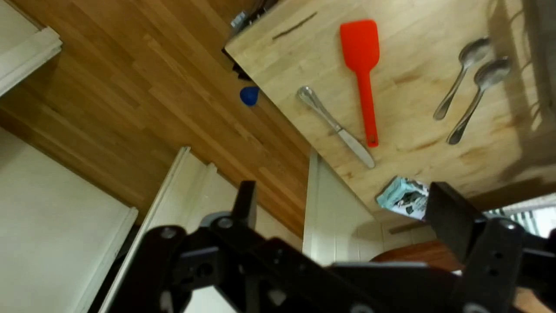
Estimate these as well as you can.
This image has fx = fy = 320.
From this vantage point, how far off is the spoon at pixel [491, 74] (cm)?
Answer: 50.2 cm
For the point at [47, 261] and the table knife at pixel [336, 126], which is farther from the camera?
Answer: the point at [47, 261]
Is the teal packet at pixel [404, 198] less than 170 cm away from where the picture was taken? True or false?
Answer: true
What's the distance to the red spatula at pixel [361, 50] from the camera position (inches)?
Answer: 20.0 in
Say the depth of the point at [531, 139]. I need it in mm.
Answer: 597 mm
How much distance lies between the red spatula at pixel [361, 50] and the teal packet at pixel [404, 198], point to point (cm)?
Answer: 34.6 cm
